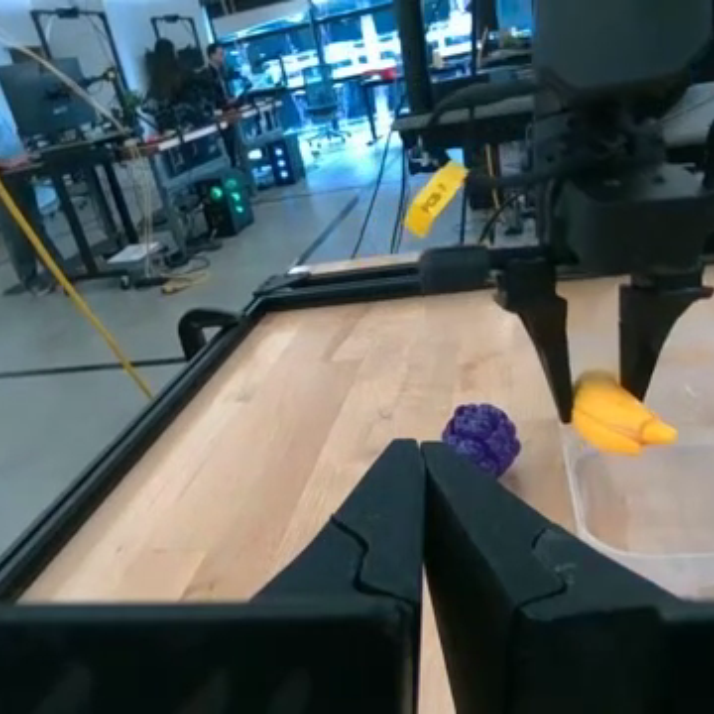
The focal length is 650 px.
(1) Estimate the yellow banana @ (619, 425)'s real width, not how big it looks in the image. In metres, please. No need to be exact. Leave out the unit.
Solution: 0.03
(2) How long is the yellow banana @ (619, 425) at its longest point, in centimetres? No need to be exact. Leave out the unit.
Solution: 5
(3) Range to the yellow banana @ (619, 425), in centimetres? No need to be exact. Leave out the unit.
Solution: 31
